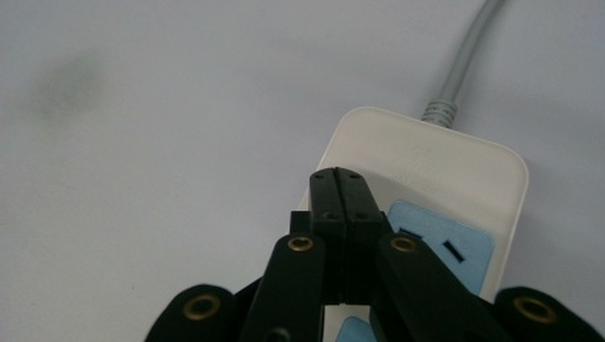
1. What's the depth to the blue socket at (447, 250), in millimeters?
100 mm from the camera.
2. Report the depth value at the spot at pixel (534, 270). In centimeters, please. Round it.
12 cm or so.
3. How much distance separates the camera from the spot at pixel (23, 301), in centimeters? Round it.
Looks like 16 cm.
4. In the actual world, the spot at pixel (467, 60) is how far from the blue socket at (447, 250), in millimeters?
Just about 99 mm.
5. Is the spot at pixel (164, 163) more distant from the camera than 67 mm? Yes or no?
Yes
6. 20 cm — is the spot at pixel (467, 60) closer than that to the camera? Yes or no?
Yes
